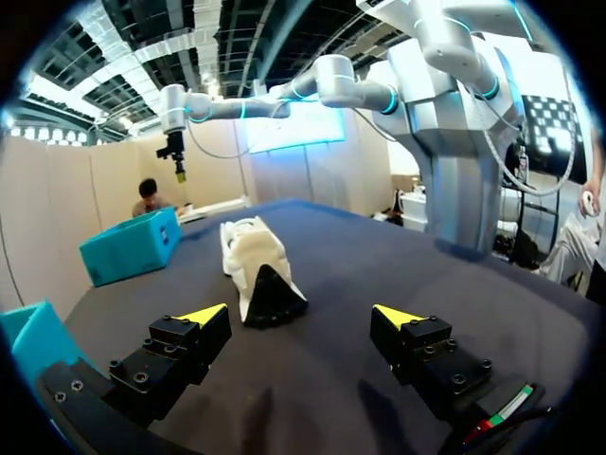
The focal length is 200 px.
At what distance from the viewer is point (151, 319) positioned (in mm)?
249

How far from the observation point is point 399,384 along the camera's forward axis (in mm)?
128

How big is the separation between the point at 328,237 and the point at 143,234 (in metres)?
0.500

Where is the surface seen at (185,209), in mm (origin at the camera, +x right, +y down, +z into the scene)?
(-1202, -241, 1816)

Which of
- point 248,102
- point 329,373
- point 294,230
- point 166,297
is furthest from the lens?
point 248,102

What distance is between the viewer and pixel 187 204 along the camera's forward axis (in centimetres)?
183.0

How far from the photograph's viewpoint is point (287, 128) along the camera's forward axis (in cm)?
192.7

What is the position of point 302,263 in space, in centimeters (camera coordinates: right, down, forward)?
(0.2, 6.3, 39.8)

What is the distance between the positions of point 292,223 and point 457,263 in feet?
1.741

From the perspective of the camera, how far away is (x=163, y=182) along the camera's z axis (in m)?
2.131

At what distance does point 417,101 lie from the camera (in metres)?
0.436

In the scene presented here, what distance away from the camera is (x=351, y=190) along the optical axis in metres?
2.657

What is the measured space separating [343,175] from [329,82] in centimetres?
215.1

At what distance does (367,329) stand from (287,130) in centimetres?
211.4

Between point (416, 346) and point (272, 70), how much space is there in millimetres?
6406

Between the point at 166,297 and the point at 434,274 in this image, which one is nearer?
the point at 434,274

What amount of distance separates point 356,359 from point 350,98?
63.5 centimetres

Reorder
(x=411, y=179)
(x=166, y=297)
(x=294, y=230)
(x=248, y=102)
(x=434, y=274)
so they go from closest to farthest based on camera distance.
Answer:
(x=434, y=274), (x=166, y=297), (x=294, y=230), (x=248, y=102), (x=411, y=179)

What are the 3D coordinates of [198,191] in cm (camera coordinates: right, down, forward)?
(-129.9, -52.1, 225.6)

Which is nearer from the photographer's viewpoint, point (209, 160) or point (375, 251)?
point (375, 251)

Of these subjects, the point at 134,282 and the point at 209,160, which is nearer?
the point at 134,282

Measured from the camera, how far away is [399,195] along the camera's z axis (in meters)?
2.802

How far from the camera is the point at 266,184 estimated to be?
2.411 metres
